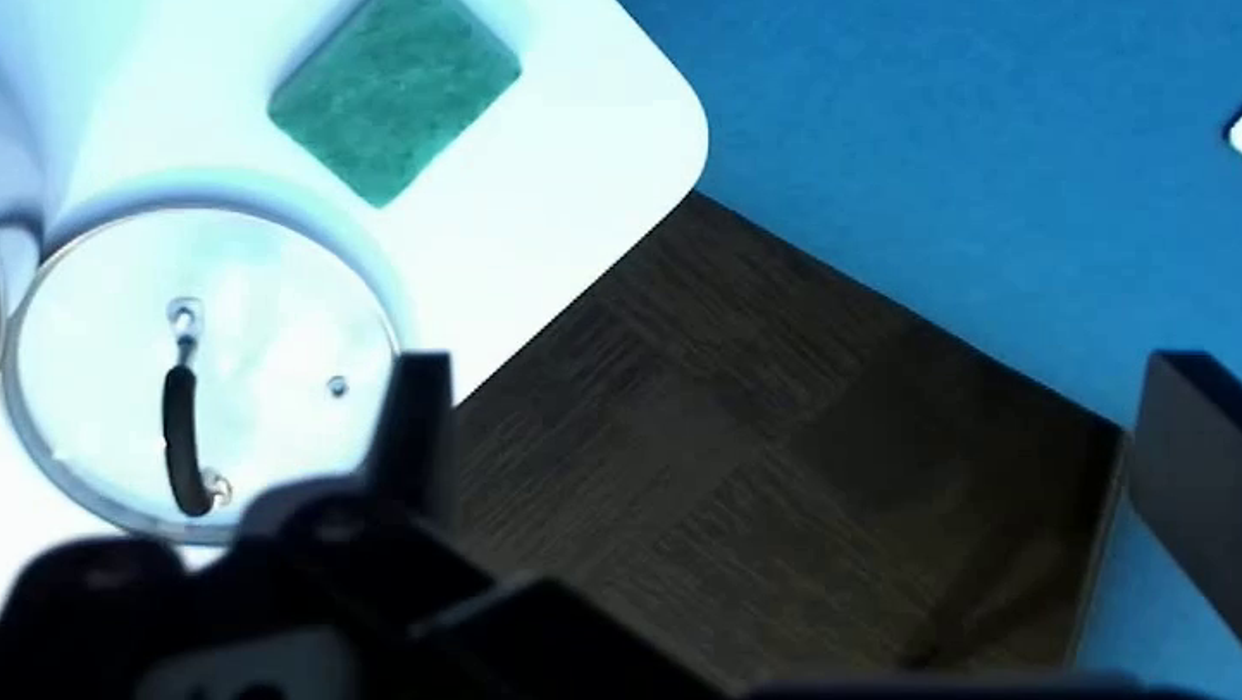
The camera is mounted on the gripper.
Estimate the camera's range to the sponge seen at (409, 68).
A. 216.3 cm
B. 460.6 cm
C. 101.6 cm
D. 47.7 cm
D
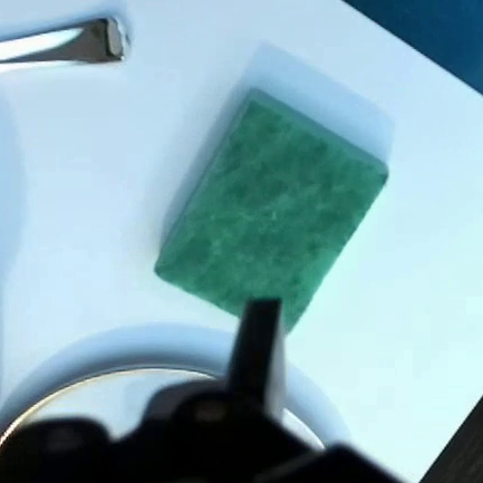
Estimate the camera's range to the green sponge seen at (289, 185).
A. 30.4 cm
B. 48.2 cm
A
